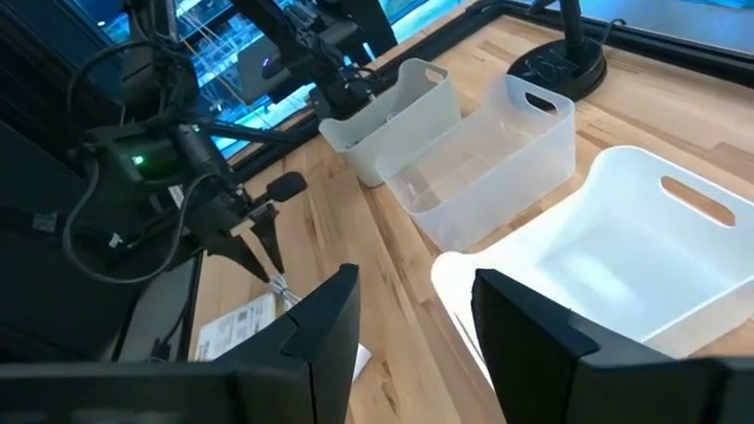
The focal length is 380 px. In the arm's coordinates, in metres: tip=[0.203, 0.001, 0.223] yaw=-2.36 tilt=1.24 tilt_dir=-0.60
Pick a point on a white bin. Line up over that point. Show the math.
White bin: pixel (613, 271)
Spot straight below the gripper: below the picture
Gap right in the picture ≈ 0.078 m
Gap up in the picture ≈ 0.135 m
Picture right, in the arm's axes = (cos(yaw), sin(yaw)) = (cos(-2.36), sin(-2.36)) = (-0.710, -0.704)
Picture up, in the arm's axes = (-sin(yaw), cos(yaw)) = (0.704, -0.710)
Move = gap right × picture right + gap up × picture up = 0.078 × (-0.710, -0.704) + 0.135 × (0.704, -0.710) = (0.040, -0.151) m
Goal = tip + move = (0.203, 0.001) + (0.040, -0.151) = (0.243, -0.150) m
Distance to move = √(0.040² + (-0.151)²) = 0.156 m
Lined up to begin with (within 0.02 m)? 0.156 ≥ 0.02, so no
